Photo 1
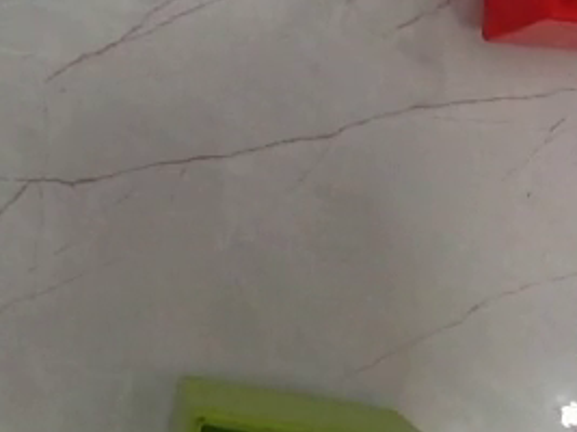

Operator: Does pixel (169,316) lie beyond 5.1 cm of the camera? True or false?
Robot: true
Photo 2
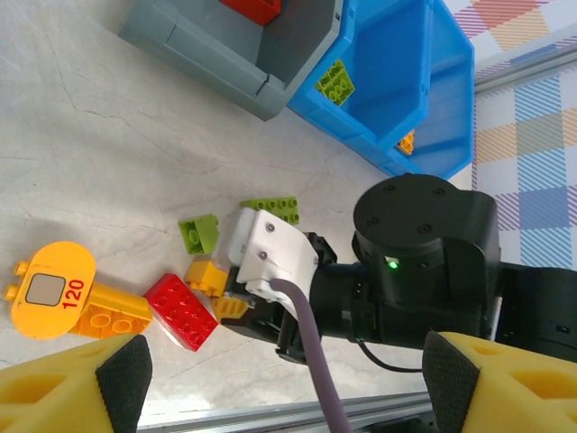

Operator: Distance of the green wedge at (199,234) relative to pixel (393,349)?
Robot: 38.1 cm
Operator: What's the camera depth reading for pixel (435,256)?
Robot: 17.5 cm
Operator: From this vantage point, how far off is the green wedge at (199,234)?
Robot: 30.1 cm
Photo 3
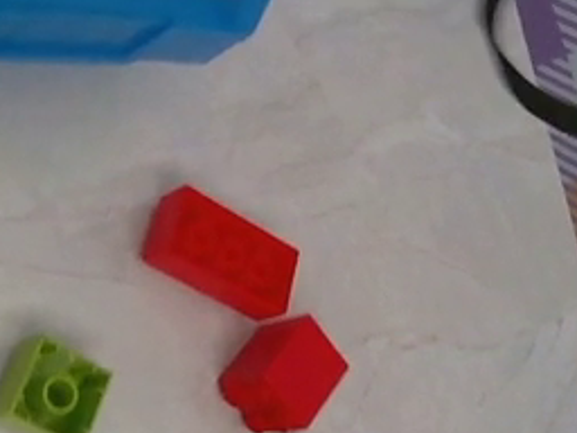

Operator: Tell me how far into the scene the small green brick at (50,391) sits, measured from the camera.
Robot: 30.6 cm
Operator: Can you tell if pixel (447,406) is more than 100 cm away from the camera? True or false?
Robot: false
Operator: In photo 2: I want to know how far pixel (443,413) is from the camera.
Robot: 8.3 cm
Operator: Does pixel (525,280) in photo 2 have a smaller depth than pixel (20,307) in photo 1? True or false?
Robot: false
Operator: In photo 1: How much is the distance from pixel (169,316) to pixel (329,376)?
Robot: 2.5 cm
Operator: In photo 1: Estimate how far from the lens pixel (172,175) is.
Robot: 12.2 cm
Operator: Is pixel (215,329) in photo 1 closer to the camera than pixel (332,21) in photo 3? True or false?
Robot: true
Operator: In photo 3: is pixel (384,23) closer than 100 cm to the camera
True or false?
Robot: true
